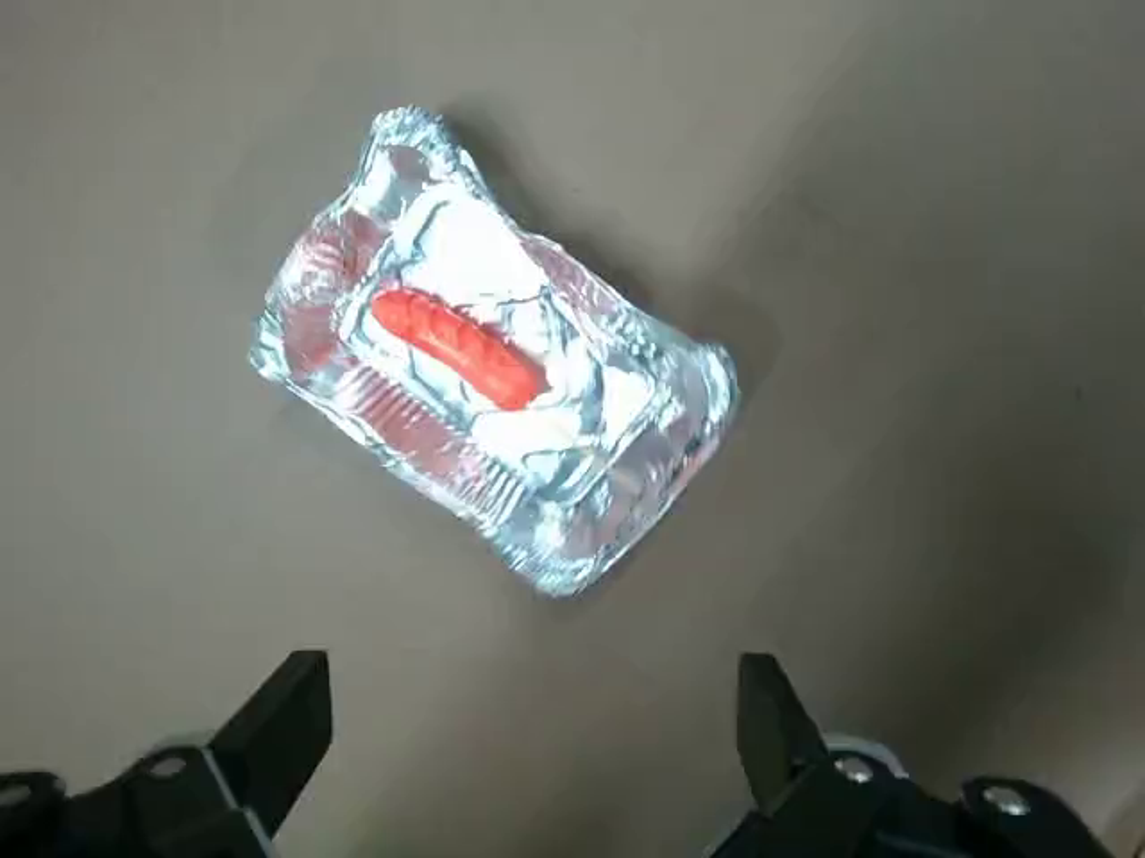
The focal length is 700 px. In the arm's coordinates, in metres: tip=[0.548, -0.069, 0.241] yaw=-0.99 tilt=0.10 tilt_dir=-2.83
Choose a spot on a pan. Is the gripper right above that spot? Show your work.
Pan: pixel (591, 474)
Where the gripper would land: (578, 436)
Error right in the picture ≈ 0.007 m
Error up in the picture ≈ -0.021 m
Picture right, in the arm's axes = (cos(yaw), sin(yaw)) = (cos(-0.99), sin(-0.99)) = (0.549, -0.836)
Picture up, in the arm's axes = (-sin(yaw), cos(yaw)) = (0.836, 0.549)
Move = error right * picture right + error up * picture up = 0.007 * (0.549, -0.836) + (-0.021) * (0.836, 0.549) = (-0.014, -0.017) m
Goal = tip + move = (0.548, -0.069) + (-0.014, -0.017) = (0.534, -0.086) m
Distance to move = sqrt((-0.014)^2 + (-0.017)^2) = 0.022 m
Lined up (within 0.02 m)? 0.022 >= 0.02, so no
